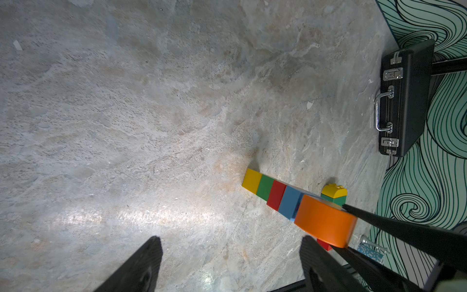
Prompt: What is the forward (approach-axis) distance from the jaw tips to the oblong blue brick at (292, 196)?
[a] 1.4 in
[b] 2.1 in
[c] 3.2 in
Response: c

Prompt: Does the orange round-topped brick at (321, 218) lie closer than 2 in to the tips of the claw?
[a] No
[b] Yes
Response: a

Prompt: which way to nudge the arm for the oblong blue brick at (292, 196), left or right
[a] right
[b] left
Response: a

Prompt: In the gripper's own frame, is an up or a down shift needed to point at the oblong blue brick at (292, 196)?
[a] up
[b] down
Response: b

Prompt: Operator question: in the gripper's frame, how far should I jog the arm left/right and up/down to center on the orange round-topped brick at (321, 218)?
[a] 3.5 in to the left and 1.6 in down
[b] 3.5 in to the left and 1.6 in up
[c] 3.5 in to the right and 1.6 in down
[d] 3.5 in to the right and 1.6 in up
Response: c

